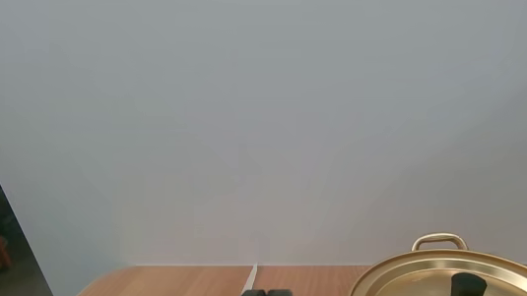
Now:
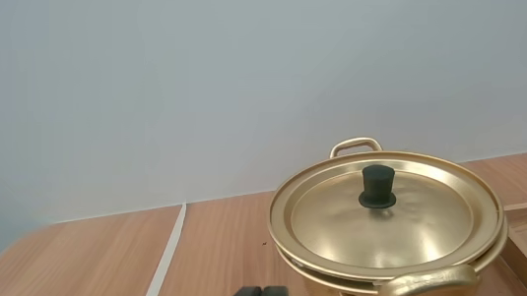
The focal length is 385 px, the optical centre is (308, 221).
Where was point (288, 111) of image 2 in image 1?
[371, 192]
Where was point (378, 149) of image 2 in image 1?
[465, 248]
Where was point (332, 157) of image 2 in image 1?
[415, 250]
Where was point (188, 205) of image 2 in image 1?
[259, 267]
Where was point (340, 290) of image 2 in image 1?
out of view
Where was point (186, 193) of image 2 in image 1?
[259, 255]
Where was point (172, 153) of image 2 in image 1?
[253, 217]
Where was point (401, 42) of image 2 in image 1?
[495, 140]
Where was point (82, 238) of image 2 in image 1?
[157, 285]
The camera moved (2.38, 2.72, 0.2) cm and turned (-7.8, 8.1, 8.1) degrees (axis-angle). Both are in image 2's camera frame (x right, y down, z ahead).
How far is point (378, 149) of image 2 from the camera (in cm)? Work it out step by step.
Match in image 1: (465, 248)
Lens distortion: small
With the camera's turn undone = (465, 248) rotated by (7.8, -8.1, -8.1) degrees = (404, 178)
Shift in y = 178 - 149 = 29 px
Pixels from centre = 178 - 221 = -43 px
Depth = (focal length * move down - pixels from centre * move ahead) / shift = (385 * 2.72 - (-43) * 0.2) / 29 = (1047.2 - (-8.6)) / 29 = 1055.8 / 29 = 36.4 cm
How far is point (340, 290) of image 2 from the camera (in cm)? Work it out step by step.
Match in image 1: out of view, so can't triangulate
Depth ≈ 23.2 cm
